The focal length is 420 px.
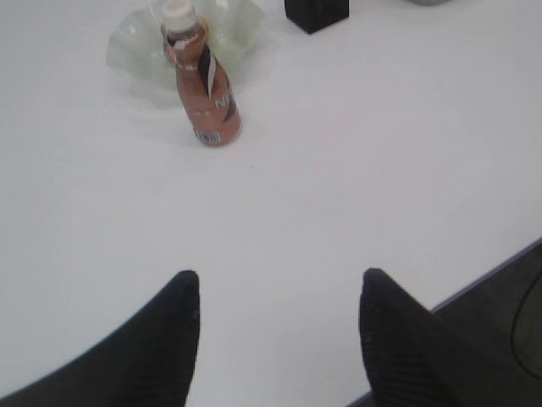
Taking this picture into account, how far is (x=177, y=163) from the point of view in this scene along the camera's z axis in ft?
1.604

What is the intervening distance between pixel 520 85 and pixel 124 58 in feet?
1.637

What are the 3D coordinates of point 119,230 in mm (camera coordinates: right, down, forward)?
(-160, 43, 441)

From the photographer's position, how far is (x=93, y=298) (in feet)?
1.296

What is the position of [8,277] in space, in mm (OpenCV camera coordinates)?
(-266, 89, 426)

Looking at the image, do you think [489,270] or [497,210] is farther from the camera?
[497,210]

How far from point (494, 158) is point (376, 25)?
280mm

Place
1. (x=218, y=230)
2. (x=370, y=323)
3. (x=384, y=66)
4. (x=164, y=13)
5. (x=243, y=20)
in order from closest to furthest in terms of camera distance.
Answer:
1. (x=370, y=323)
2. (x=164, y=13)
3. (x=218, y=230)
4. (x=384, y=66)
5. (x=243, y=20)

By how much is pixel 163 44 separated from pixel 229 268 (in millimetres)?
400

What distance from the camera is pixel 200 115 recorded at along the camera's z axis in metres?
0.454

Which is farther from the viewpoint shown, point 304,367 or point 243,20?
point 243,20

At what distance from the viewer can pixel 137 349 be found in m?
0.078

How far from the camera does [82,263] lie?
16.62 inches

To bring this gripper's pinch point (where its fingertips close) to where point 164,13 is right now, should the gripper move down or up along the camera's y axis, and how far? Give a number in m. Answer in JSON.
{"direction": "up", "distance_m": 0.191}

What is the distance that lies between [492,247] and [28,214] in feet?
1.573

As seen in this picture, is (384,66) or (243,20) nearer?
(384,66)

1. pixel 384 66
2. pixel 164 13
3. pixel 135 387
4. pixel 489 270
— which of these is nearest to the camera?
pixel 135 387

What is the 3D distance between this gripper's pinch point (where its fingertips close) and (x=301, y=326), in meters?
0.243

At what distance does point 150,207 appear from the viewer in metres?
0.454

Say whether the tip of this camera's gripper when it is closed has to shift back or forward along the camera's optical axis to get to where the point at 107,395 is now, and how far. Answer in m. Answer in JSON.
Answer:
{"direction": "back", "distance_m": 0.057}

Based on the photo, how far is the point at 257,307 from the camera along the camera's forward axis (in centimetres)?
36.4

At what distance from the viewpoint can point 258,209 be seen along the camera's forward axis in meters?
0.429

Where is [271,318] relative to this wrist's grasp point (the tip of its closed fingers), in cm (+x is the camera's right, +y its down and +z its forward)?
(-0.3, 7.8, 23.5)

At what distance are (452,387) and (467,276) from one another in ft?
1.050

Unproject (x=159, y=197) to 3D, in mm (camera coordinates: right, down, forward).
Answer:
(-124, 9, 460)

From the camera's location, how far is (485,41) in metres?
0.541

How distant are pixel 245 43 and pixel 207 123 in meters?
0.177
